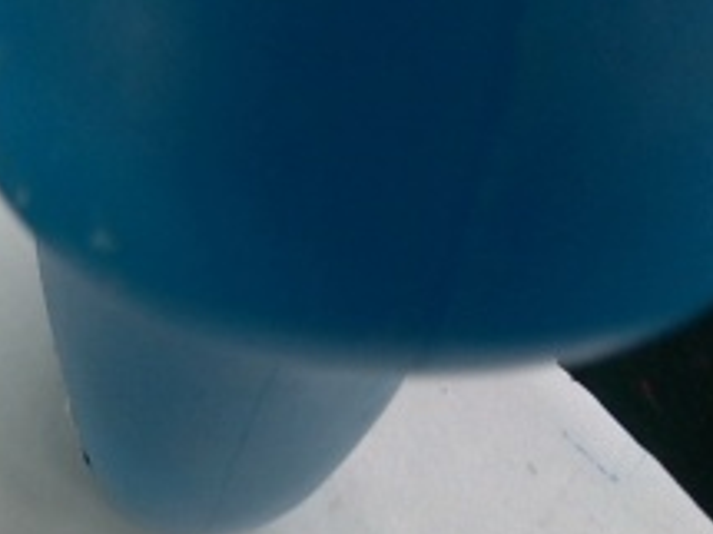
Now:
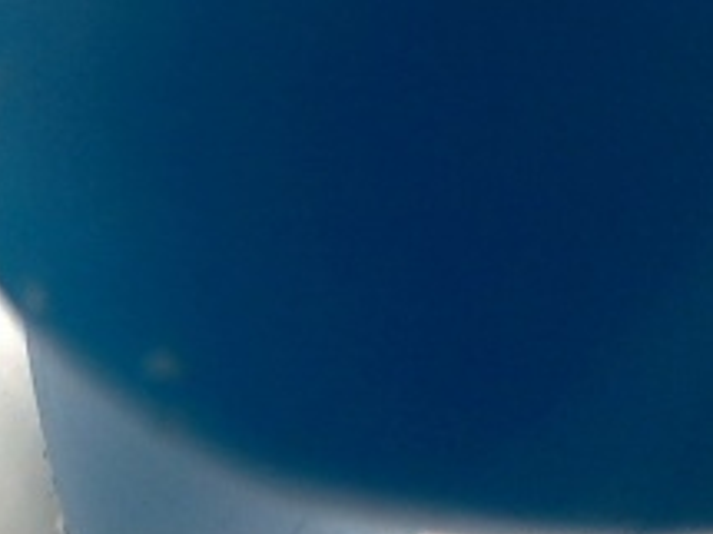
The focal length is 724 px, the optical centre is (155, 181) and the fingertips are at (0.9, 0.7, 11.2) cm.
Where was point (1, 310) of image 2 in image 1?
[3, 209]
